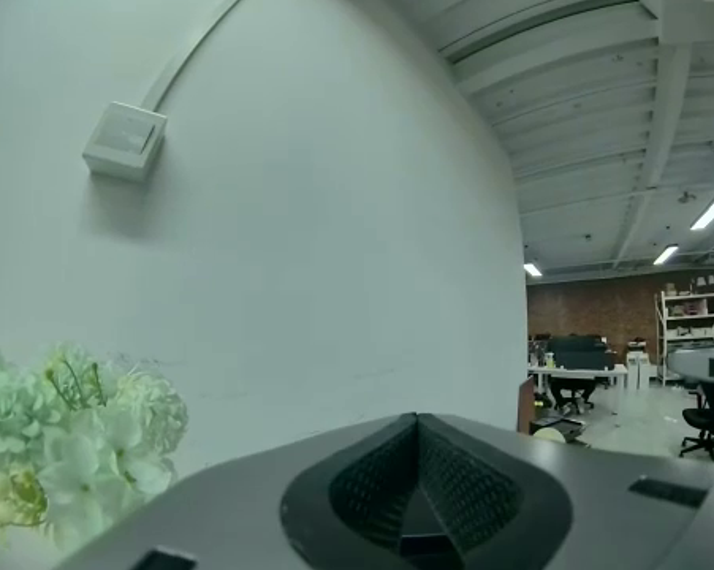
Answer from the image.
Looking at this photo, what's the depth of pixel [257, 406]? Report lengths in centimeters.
about 35.1 centimeters
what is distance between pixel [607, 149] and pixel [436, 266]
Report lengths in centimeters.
about 227.1 centimeters
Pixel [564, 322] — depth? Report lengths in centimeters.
about 374.8 centimeters
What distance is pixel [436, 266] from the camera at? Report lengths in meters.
about 0.713 meters
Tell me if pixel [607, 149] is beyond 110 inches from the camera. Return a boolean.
false
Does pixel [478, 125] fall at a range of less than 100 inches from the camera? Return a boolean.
true
